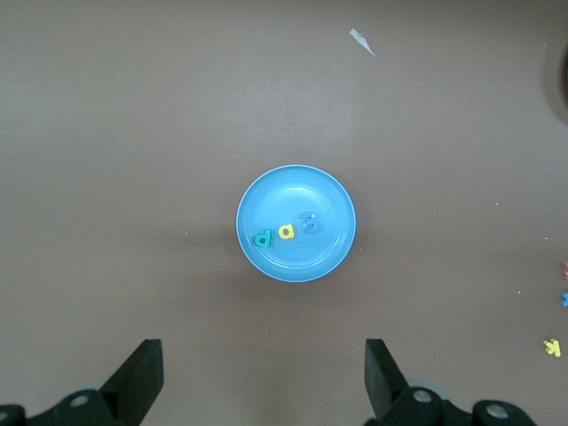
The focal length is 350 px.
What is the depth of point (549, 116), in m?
0.566
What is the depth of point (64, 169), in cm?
57.9
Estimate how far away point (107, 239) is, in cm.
59.7
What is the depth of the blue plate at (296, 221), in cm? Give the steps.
Real size: about 19.7 cm
Edges: (254, 264), (337, 181)
Apparent size = sqrt((337 - 254)^2 + (264 - 181)^2) = 117 px
Distance from the camera = focal length * real size / apparent size = 350 * 19.7 / 117 = 58.9 cm
